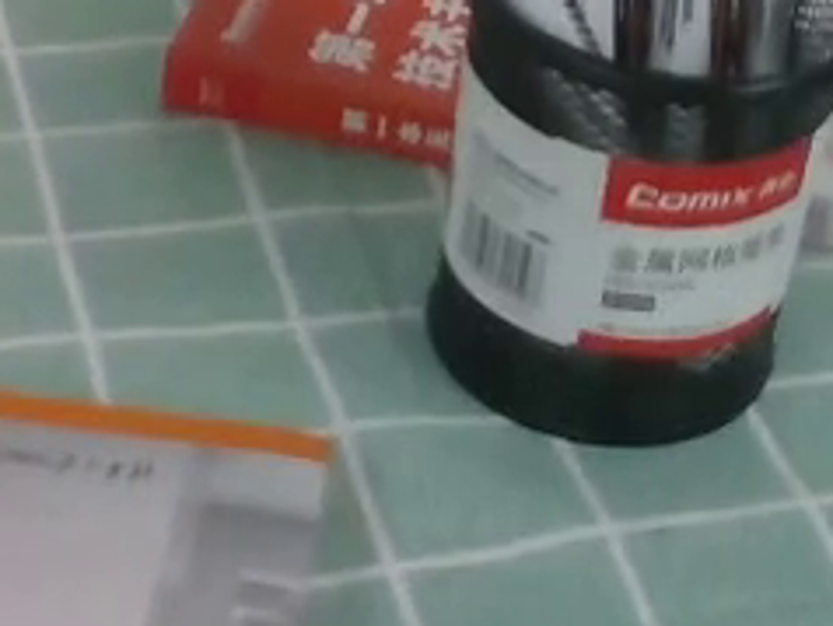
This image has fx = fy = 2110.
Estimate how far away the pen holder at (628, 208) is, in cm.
46.5
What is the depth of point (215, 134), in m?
0.56
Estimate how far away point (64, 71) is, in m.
0.58
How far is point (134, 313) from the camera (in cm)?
50.3
